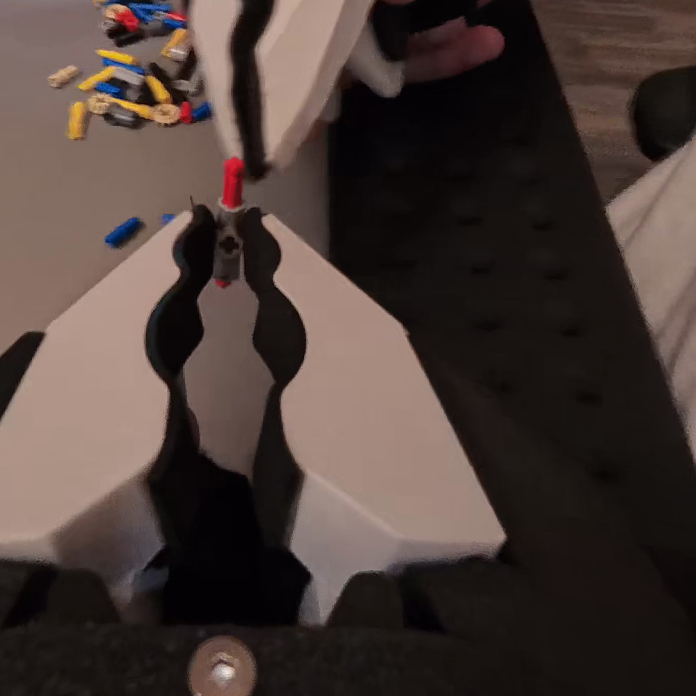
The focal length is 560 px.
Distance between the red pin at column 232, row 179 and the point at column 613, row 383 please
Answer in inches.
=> 5.0 in
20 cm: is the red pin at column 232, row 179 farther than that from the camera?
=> nope
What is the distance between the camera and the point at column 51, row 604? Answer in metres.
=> 0.057 m
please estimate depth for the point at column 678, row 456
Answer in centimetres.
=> 17.9 cm
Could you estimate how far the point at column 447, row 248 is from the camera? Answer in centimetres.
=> 20.2 cm
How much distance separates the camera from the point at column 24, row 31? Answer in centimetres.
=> 25.4 cm
